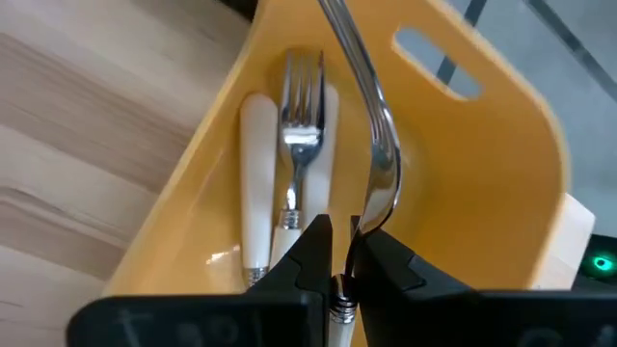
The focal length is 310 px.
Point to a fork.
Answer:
(386, 162)

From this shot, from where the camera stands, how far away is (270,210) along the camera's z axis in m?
0.159

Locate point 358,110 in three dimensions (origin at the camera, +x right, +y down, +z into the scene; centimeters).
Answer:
(2.5, -3.6, 17.9)

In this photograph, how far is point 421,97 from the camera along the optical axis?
14.7 cm

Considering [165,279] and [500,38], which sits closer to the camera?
[165,279]

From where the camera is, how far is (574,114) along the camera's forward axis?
1.698 m

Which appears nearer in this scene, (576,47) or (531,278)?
(531,278)

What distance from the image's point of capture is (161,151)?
149 mm

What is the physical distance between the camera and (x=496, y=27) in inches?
57.65

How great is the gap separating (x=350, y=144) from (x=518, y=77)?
85mm

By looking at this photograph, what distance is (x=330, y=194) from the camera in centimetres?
17.5

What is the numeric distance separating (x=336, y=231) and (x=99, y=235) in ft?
0.383

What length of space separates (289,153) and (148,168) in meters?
0.067

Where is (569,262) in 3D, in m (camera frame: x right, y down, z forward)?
(0.214, 0.074, 0.259)

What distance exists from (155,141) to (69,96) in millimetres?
38

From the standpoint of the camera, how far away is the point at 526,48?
154.7cm

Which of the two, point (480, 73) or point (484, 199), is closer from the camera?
point (480, 73)

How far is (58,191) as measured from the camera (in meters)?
0.134
